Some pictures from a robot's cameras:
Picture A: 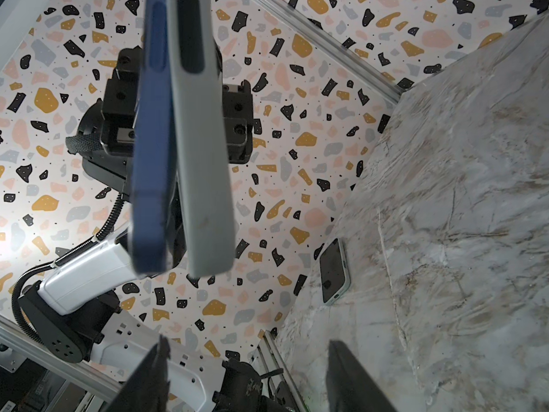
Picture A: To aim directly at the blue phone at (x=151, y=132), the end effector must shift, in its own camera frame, up.
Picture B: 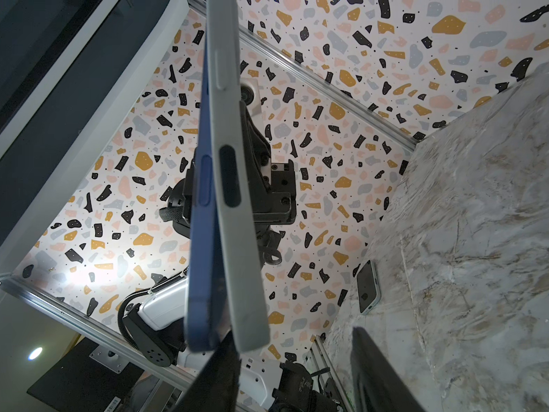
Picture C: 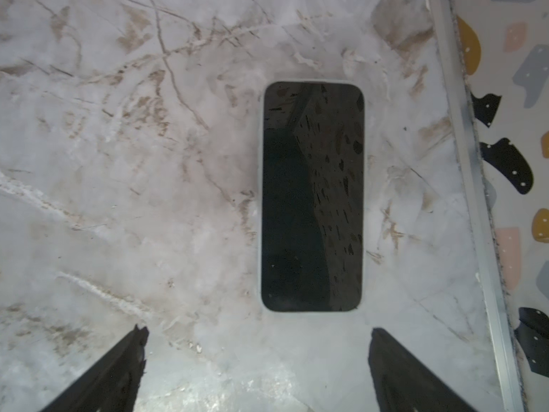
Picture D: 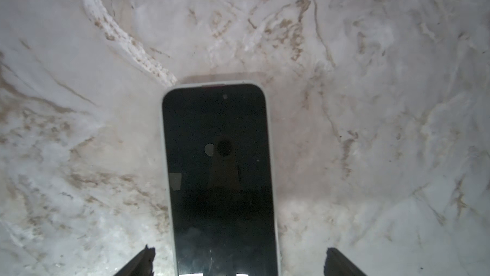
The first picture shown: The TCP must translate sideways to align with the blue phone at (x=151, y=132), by 0.9 inches to the left.
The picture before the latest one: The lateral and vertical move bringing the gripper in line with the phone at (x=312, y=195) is 1.6 inches to the right and 0.8 inches up.
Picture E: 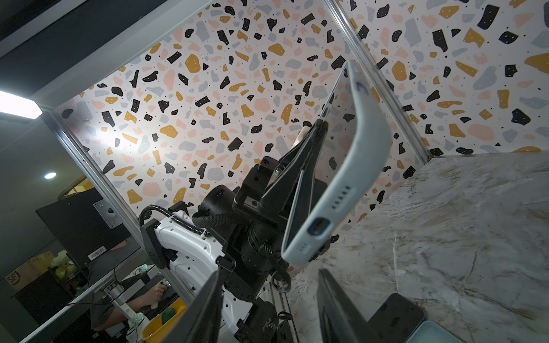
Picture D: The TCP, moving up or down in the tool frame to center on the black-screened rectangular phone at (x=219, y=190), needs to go 0.4 inches up.
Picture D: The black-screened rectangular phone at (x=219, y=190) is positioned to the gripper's left.
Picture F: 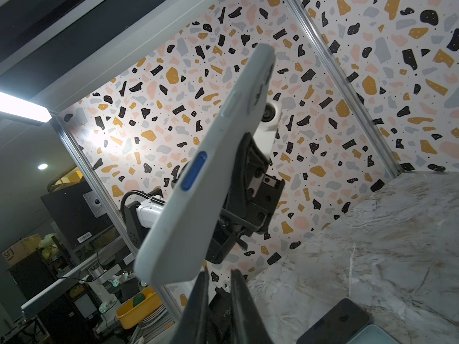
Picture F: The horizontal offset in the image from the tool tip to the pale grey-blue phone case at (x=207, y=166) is 0.2 inches to the left.
